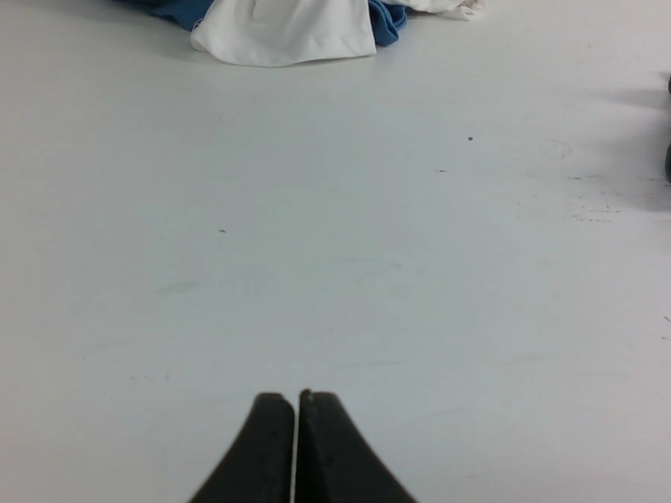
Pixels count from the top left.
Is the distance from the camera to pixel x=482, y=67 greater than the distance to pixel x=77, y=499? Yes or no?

yes

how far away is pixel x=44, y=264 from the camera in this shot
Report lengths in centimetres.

34

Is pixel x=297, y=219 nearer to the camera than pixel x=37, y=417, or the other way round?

pixel x=37, y=417

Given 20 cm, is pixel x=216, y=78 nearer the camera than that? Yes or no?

no

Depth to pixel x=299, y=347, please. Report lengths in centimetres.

31

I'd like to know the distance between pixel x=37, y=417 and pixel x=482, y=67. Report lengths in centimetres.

43

